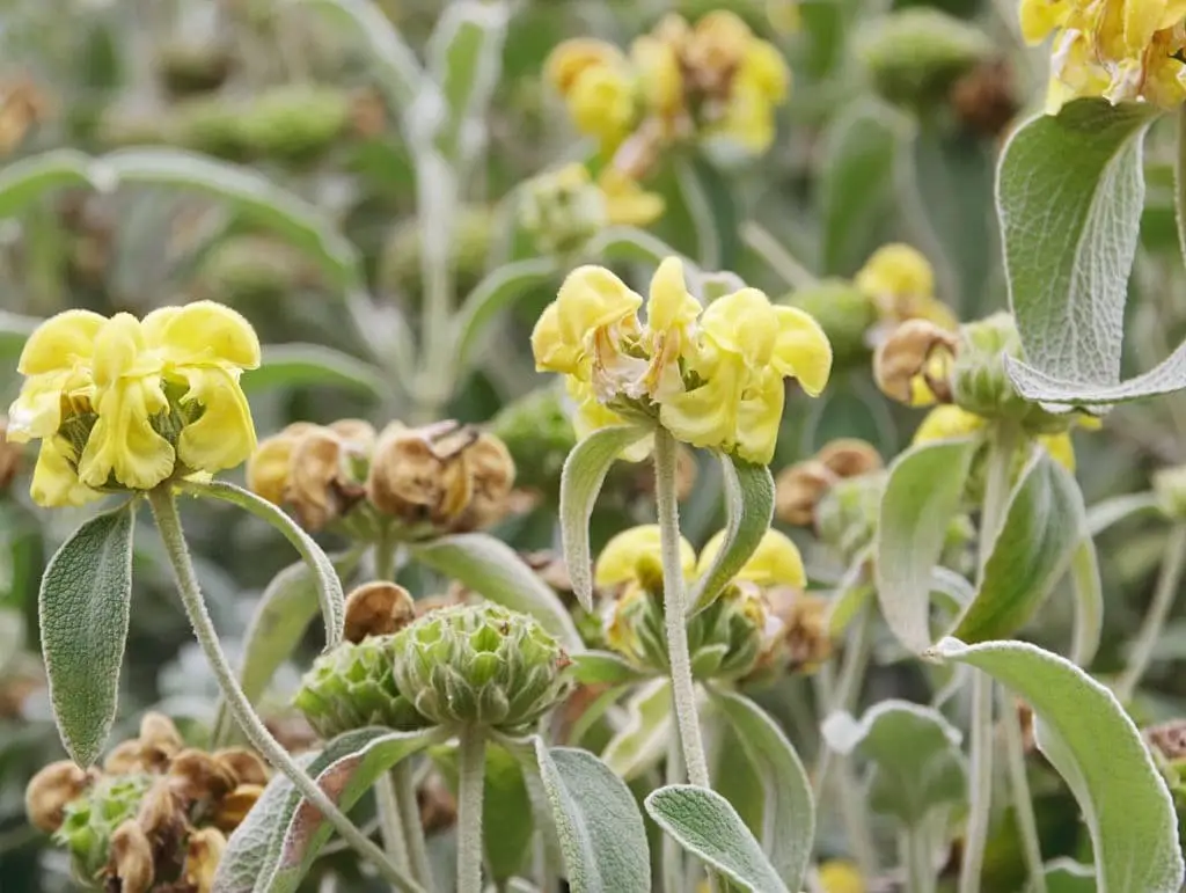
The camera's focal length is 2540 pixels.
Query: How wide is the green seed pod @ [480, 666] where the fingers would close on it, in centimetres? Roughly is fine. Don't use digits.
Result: three centimetres
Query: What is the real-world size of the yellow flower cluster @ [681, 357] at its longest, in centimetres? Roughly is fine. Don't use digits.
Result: six centimetres
